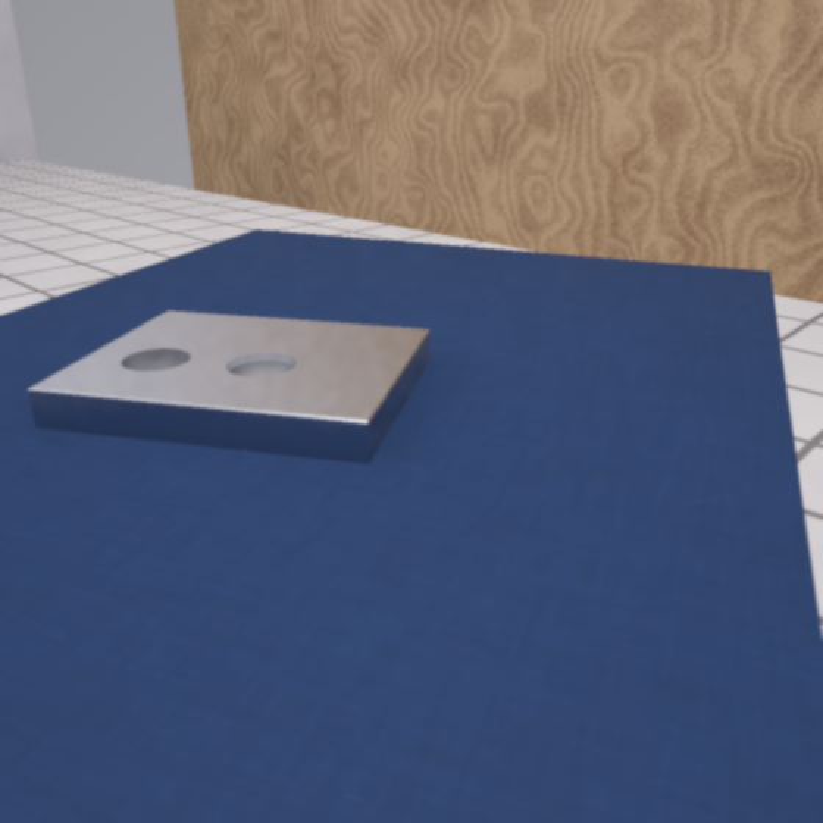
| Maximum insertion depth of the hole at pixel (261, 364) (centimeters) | 0.3 |
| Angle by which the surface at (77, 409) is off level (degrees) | 90 |
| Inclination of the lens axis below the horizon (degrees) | 24 |
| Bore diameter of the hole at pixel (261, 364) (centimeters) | 2.4 |
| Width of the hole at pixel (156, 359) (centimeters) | 2.3 |
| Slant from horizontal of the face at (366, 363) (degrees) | 0 |
